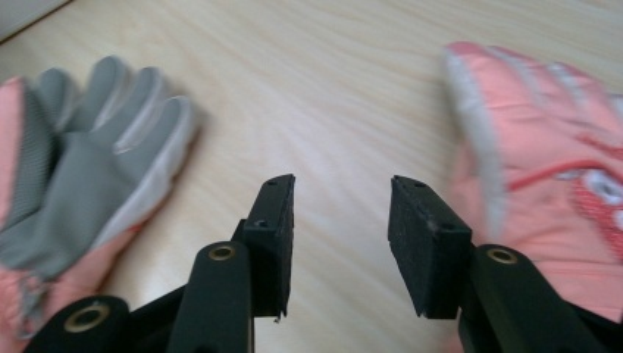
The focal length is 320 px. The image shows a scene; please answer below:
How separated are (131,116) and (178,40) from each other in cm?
9.9

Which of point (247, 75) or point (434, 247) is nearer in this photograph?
point (434, 247)

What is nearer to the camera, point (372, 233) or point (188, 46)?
point (372, 233)

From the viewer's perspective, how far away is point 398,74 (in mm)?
223

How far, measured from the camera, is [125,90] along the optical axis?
0.704ft

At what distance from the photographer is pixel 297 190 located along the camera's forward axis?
0.635 ft

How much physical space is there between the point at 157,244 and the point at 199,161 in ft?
0.190

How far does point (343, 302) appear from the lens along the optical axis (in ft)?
0.535

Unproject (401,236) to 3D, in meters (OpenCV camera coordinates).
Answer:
(0.026, 0.017, 0.091)

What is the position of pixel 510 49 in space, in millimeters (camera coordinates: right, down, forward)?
(138, -87, 219)

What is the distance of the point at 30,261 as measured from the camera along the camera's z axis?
164mm

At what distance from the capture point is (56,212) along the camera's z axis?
167mm

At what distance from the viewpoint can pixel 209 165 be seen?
0.683ft

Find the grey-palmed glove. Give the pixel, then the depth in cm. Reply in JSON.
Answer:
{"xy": [81, 169], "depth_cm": 17.6}

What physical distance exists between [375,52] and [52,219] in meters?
0.226

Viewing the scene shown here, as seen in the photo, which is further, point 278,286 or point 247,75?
point 247,75

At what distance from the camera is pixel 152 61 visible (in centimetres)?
25.8

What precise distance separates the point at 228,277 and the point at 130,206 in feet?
0.488
